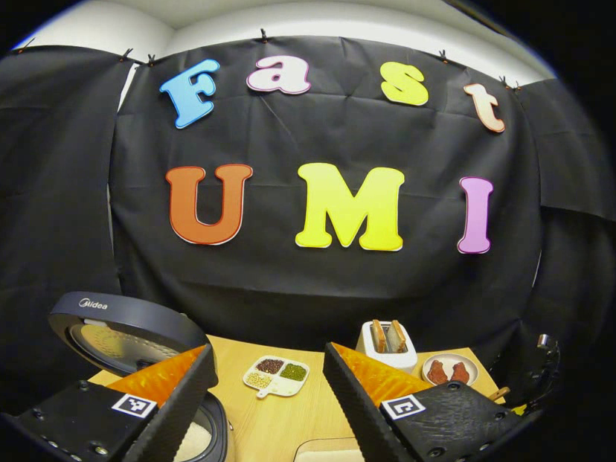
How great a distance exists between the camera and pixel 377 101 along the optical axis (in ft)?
2.245

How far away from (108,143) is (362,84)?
3.190ft

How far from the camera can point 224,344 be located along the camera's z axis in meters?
0.612

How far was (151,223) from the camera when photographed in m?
0.716

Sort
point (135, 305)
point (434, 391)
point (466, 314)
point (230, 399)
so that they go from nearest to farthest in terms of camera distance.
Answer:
point (434, 391) < point (135, 305) < point (230, 399) < point (466, 314)

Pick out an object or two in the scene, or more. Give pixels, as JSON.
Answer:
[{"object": "rice cooker", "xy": [210, 453]}]

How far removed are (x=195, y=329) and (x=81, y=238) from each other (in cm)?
75.6

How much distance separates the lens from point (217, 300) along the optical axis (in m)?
0.728

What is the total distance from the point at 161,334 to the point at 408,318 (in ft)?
2.503

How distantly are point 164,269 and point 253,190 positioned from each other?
452mm

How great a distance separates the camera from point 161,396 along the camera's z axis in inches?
2.44

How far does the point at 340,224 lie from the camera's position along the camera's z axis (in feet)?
2.404

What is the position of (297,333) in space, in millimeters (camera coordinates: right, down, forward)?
(-26, 394, 736)

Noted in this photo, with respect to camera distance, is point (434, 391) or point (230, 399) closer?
point (434, 391)

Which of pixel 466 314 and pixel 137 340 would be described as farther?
pixel 466 314

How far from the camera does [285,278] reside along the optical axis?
734 millimetres

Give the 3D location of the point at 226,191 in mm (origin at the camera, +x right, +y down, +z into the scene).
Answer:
(-261, -149, 730)

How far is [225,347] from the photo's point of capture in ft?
1.975
